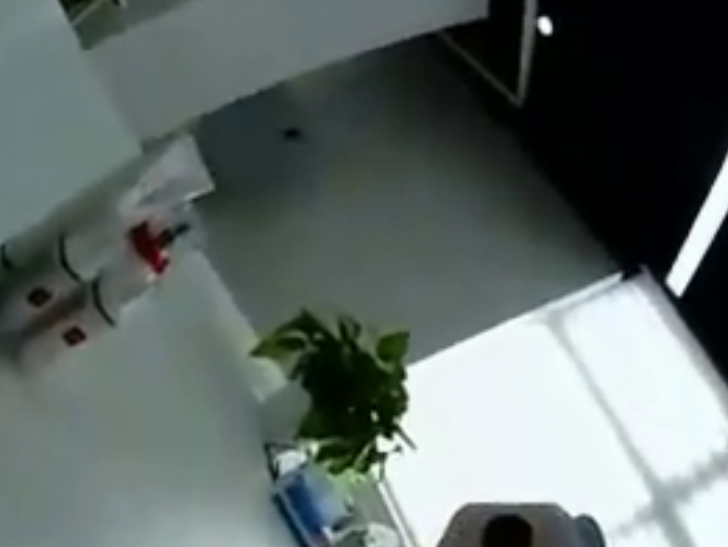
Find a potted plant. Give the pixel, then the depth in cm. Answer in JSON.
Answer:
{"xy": [336, 392], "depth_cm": 121.2}

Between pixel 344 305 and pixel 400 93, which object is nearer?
pixel 344 305

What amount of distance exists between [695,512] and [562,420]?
0.779 m

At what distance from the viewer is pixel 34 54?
67.4 centimetres

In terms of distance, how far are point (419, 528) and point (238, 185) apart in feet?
6.983

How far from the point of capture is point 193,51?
263.1 cm

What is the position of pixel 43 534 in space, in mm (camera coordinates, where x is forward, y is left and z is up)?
(291, 199, -143)

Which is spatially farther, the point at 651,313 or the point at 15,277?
the point at 651,313

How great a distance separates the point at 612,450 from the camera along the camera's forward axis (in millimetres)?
2423

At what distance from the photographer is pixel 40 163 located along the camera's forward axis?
57.2 cm

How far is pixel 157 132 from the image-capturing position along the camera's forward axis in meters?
2.881

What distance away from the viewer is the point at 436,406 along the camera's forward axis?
2.662 m

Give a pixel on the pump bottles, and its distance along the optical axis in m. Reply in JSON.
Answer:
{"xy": [90, 266], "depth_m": 0.356}

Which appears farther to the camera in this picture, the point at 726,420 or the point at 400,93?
the point at 400,93

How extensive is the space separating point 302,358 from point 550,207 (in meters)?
2.221

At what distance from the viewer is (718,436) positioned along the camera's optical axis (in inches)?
93.16

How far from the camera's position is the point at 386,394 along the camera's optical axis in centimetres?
125.6

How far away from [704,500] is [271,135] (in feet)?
10.221

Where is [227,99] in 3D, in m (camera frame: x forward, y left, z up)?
(2.925, 0.714, 0.922)
